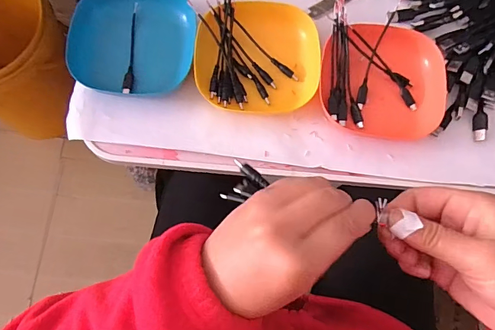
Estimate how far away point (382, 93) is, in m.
0.434
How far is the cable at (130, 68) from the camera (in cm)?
45.9
